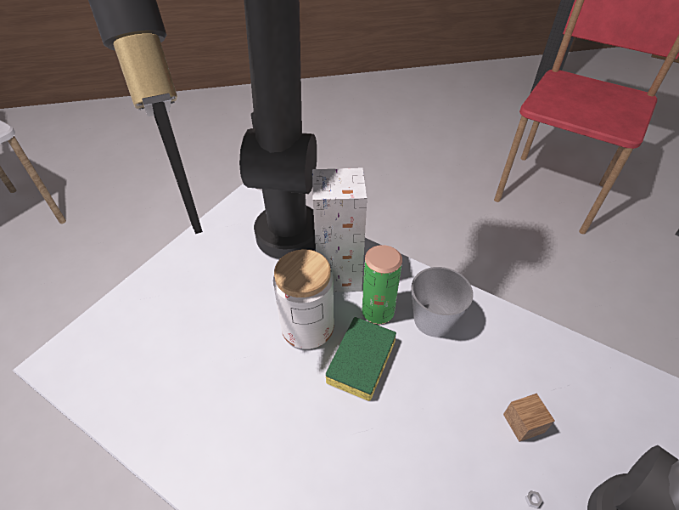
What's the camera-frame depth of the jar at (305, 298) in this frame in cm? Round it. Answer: Around 60 cm.
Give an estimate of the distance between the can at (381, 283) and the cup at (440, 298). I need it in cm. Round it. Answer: roughly 14 cm
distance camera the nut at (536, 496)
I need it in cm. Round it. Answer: Roughly 55 cm from the viewpoint.
